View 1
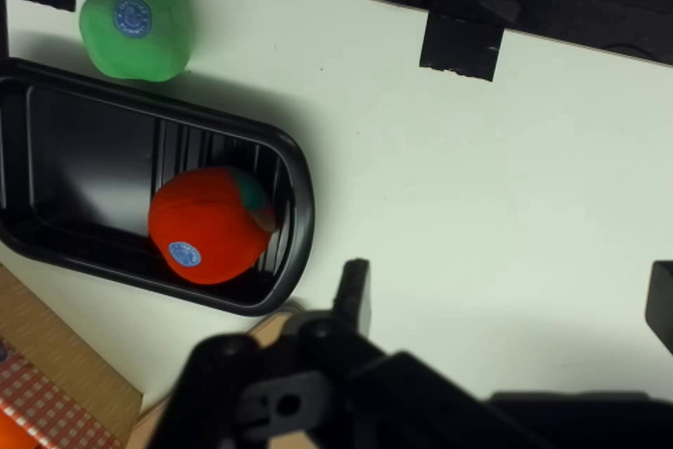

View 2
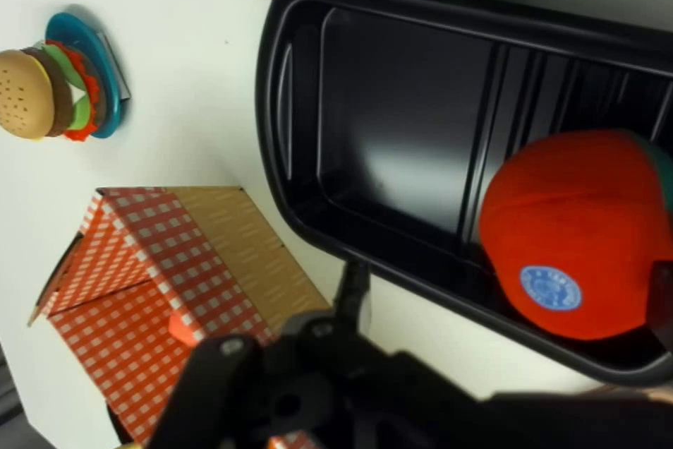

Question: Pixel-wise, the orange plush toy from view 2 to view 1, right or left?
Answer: left

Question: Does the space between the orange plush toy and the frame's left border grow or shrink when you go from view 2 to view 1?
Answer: shrink

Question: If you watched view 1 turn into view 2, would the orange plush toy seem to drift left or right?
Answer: right

